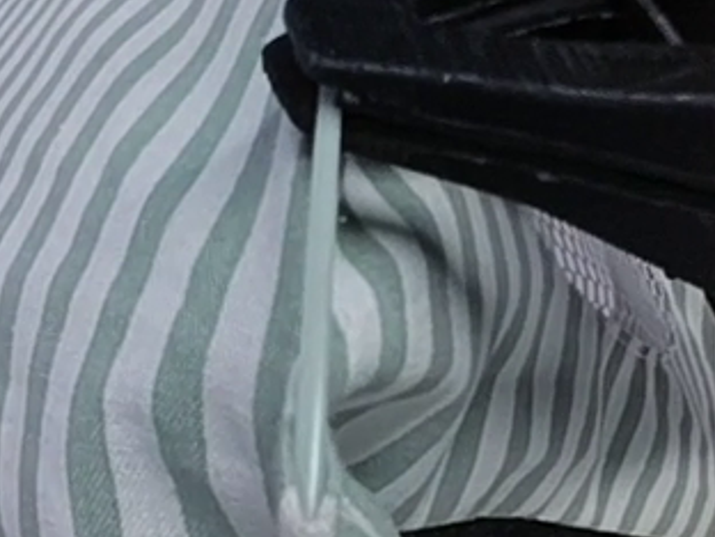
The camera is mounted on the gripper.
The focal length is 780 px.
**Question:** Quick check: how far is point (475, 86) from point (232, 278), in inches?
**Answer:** The distance is about 1.4 inches.

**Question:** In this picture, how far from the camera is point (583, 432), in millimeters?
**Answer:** It's about 205 millimeters away.

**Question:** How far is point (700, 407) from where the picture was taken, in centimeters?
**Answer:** Point (700, 407) sits about 27.1 centimeters away.

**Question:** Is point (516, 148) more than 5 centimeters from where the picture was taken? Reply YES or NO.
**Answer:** YES.

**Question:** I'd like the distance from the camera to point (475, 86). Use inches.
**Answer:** Roughly 3.4 inches from the viewpoint.

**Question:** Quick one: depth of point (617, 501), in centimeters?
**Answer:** Estimated at 22.1 centimeters.

